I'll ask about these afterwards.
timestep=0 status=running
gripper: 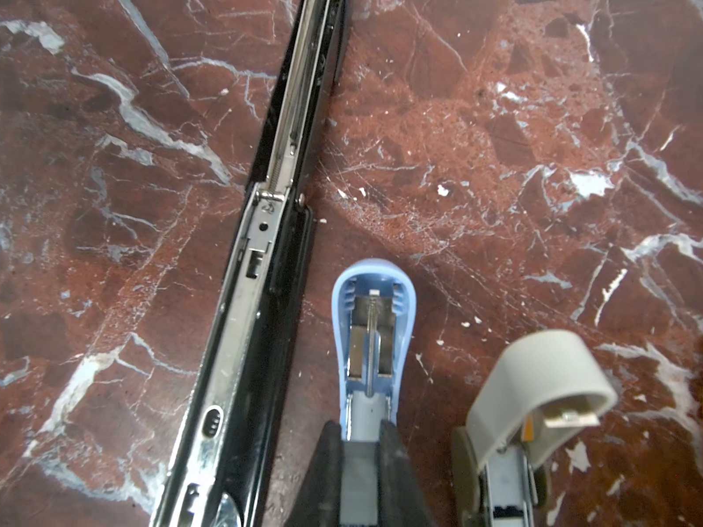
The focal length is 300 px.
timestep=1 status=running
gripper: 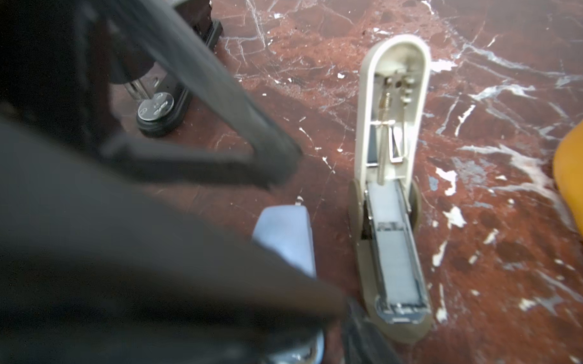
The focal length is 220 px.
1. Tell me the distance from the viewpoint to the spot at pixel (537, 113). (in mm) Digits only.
143
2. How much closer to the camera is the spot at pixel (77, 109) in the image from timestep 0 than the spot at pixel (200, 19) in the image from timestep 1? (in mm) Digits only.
28
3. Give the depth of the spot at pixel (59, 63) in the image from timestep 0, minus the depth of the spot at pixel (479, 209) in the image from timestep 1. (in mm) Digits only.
71
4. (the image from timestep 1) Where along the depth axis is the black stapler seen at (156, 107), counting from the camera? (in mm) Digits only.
166
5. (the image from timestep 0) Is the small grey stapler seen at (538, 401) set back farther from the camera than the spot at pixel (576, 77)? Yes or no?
no
